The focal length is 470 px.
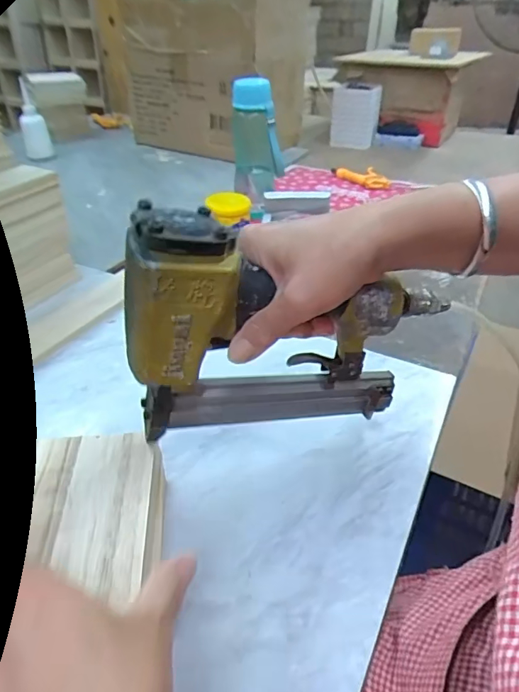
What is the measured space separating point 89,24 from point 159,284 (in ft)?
6.42

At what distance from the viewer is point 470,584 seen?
13.20 inches

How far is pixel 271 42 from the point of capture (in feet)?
3.38

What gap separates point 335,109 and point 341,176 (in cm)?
31.0

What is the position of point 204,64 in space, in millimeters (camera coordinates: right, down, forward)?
(-127, -649, 1078)

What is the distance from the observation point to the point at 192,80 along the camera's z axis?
1.11 m

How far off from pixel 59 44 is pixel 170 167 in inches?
42.65

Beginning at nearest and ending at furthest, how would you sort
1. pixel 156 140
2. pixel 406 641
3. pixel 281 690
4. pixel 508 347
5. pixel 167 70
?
pixel 281 690 < pixel 406 641 < pixel 508 347 < pixel 167 70 < pixel 156 140

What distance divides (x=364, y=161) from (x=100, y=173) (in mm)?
714

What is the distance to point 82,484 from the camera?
32.2 centimetres

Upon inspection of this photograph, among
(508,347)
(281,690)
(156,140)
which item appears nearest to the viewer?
(281,690)

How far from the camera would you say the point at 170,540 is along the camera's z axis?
360mm

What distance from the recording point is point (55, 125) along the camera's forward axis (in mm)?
1291

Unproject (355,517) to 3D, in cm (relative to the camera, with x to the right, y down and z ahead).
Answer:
(7.7, 13.8, 37.6)

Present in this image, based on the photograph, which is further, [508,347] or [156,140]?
[156,140]

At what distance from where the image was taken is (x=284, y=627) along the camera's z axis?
0.31 meters

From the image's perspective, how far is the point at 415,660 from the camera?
0.978 feet

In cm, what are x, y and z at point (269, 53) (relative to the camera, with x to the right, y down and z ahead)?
(2.3, -65.9, 105.5)

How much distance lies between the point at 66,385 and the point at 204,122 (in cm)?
88.2

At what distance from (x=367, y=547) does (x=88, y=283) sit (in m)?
0.52

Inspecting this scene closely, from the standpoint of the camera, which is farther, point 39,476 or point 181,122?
point 181,122

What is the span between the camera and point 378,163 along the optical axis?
132.6 centimetres

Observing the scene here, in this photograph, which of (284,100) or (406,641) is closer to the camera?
(406,641)
